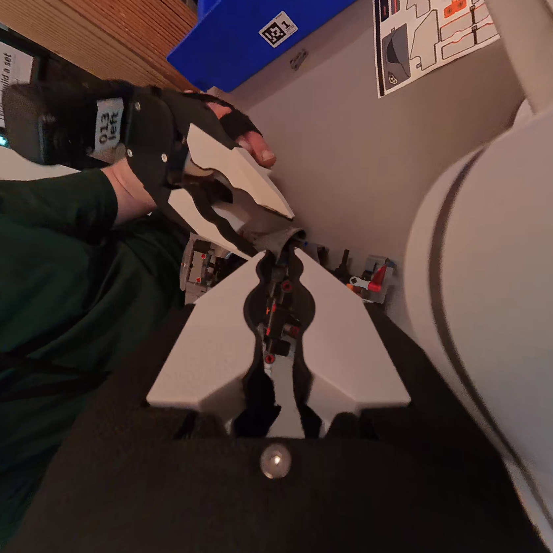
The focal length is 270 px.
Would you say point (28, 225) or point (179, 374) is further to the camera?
point (28, 225)

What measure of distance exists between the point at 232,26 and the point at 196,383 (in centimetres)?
41.3

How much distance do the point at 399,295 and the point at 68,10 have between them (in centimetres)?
71.3

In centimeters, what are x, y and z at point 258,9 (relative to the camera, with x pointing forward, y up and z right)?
(29.9, 30.0, -2.0)

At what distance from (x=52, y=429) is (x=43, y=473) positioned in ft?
0.172

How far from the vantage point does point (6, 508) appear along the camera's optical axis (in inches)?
11.99

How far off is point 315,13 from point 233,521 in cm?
43.7

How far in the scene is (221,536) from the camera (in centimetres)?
4.1

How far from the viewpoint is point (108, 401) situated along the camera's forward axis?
0.063 meters

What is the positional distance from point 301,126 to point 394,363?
0.337m

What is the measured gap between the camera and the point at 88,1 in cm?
46.8

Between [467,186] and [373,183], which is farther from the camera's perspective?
[373,183]

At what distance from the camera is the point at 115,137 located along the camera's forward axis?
0.724 feet

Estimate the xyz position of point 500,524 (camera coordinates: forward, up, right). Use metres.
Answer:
(0.044, -0.042, 0.038)

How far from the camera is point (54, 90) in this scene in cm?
16.4

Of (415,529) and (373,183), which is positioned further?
(373,183)

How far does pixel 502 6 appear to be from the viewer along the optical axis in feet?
0.236

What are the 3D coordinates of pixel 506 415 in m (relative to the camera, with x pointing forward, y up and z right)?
(0.053, -0.028, 0.046)

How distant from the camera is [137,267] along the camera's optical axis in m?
0.435

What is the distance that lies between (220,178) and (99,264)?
0.258 metres

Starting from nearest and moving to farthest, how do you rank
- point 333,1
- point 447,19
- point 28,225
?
1. point 447,19
2. point 333,1
3. point 28,225

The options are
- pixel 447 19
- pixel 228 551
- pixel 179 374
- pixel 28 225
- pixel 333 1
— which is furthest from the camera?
pixel 28 225

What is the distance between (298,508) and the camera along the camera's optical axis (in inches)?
1.71
